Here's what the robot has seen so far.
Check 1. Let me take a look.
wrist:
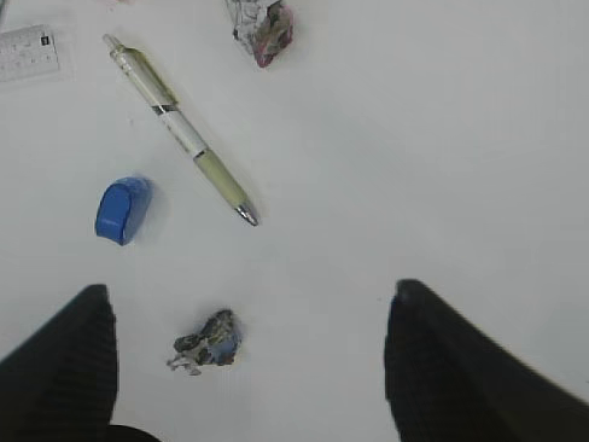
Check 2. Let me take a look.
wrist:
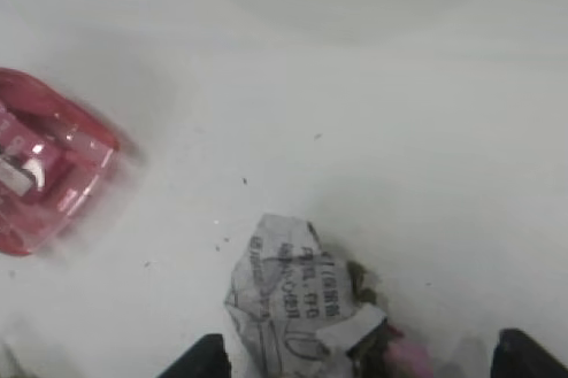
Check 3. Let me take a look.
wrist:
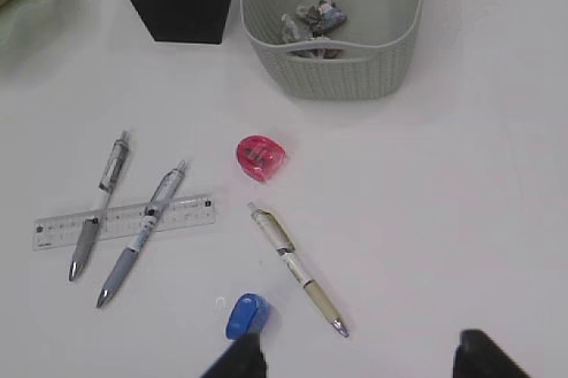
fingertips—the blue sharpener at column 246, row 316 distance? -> Close to 32.9 cm.
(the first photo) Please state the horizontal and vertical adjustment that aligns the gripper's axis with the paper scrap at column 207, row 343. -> Shift 2.1 cm left and 15.7 cm down.
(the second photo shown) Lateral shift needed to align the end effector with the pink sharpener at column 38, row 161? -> Should be 7.1 cm left.
